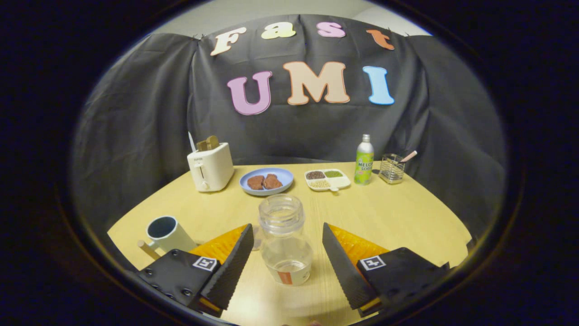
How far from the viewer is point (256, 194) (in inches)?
18.59

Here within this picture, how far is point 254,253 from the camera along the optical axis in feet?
0.811

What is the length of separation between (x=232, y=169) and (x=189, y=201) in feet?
0.894

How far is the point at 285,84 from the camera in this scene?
2.417 ft

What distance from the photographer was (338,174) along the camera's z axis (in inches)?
22.08

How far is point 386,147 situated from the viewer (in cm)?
77.1

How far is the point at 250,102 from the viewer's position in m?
0.812

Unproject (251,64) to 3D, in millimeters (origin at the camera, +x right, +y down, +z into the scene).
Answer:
(-270, -781, 699)

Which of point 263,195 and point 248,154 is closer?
point 263,195

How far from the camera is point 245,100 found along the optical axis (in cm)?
81.0

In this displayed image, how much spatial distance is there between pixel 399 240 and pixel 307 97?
84.5 centimetres

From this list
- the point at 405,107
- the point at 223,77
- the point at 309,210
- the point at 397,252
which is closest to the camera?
the point at 397,252

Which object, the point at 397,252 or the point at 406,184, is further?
the point at 406,184

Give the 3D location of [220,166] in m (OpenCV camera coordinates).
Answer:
(-0.284, -0.012, 0.534)

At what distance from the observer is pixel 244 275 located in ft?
0.624

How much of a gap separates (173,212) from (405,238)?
685 mm

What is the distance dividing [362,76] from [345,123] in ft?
1.214

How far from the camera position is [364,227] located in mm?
298

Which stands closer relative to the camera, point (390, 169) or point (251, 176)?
point (390, 169)

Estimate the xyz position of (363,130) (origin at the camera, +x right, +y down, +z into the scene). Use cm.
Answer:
(40.3, -25.4, 76.7)

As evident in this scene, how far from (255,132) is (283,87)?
0.364m

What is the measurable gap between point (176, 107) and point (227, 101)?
1.479ft

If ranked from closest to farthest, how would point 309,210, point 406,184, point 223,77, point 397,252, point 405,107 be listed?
1. point 397,252
2. point 309,210
3. point 406,184
4. point 405,107
5. point 223,77
